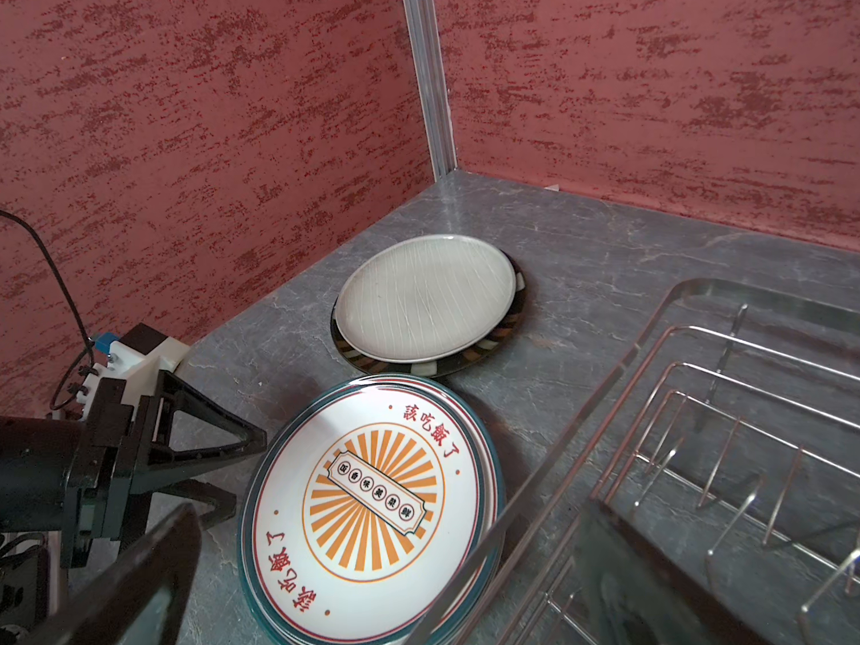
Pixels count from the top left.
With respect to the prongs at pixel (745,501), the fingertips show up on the left side of the frame.
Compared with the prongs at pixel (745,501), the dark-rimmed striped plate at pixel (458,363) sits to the left in the photo.
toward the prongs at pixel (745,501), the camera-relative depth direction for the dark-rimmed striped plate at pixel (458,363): closer
